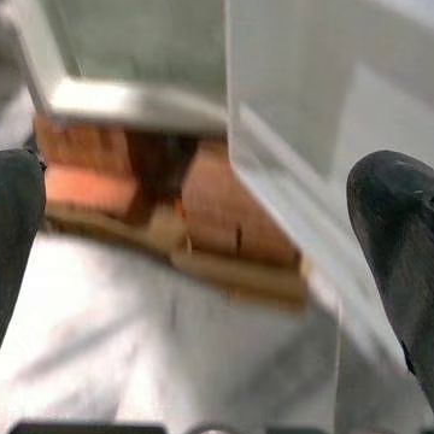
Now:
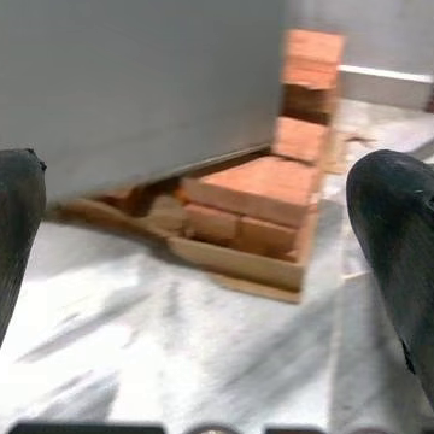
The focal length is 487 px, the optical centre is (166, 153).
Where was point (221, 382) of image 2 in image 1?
[222, 396]
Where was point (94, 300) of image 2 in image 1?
[96, 314]
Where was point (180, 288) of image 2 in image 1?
[181, 302]
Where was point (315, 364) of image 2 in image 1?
[318, 379]
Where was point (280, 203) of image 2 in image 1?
hidden
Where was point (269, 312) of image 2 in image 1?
[271, 326]
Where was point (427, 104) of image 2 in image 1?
hidden
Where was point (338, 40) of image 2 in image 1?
hidden
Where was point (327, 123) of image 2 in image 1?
hidden
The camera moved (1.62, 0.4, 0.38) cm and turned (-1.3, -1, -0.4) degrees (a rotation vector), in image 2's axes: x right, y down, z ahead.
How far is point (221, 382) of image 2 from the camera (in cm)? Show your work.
In image 1: (222, 396)
Lens distortion: small
Corrected for the turn = (222, 396) rotated by (1.3, 1, 0.4) degrees = (228, 383)
Shift in x = 228 - 221 = 7 px, too small to triangulate
Depth ≈ 76.0 cm
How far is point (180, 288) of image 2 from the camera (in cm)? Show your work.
In image 1: (181, 302)
Lens distortion: small
Corrected for the turn = (181, 302) rotated by (1.3, 1, 0.4) degrees = (188, 290)
Shift in x = 188 - 180 = 8 px, too small to triangulate
Depth ≈ 87.3 cm
